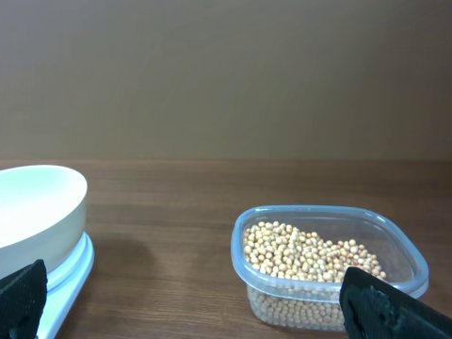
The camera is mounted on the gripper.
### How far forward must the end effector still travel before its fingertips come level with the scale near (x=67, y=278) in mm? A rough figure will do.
165

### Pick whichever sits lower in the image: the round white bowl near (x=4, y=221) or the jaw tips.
the jaw tips

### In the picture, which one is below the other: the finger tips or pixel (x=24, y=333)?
pixel (x=24, y=333)

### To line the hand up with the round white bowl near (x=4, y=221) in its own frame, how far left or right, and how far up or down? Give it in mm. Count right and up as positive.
-233, -140

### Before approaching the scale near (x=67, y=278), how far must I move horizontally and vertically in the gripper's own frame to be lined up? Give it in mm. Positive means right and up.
-132, -161

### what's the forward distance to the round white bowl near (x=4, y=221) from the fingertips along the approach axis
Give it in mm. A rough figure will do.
235

